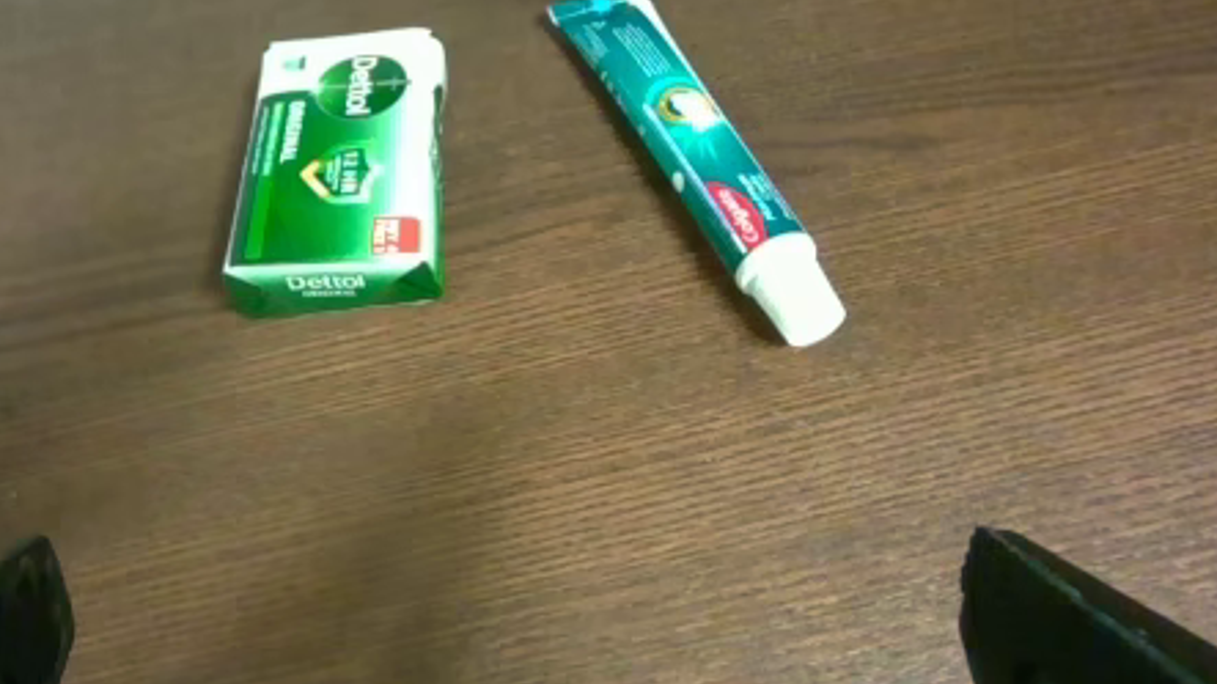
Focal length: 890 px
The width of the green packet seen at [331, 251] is 5.6 cm.
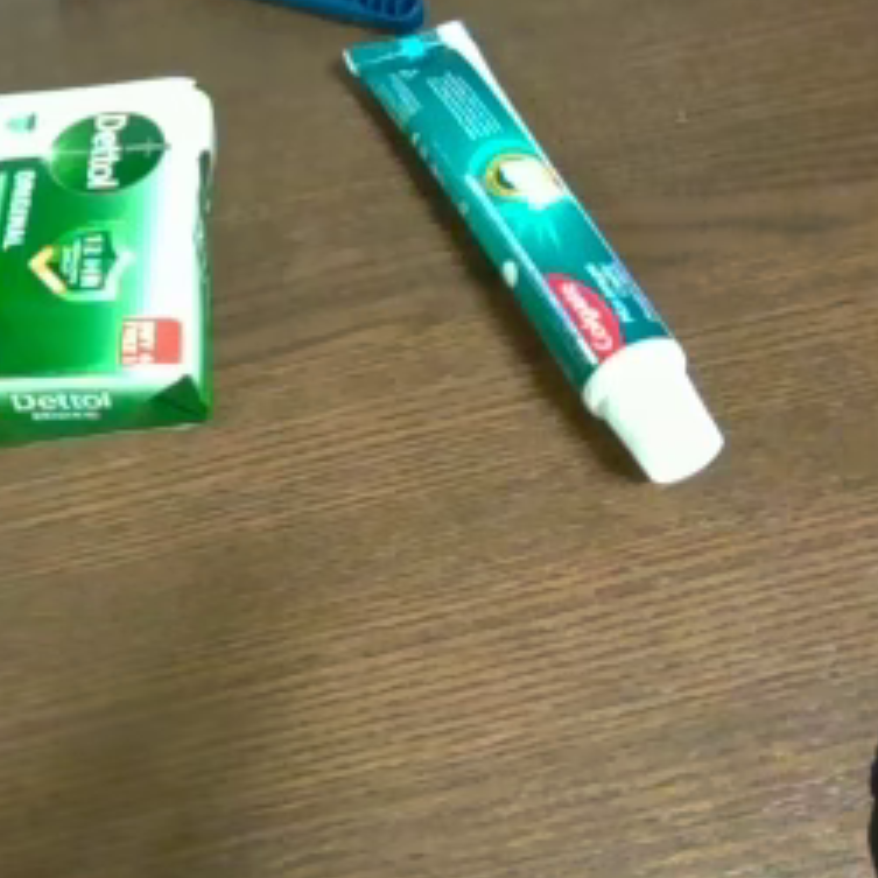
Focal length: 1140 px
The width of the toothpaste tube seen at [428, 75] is 2.3 cm.
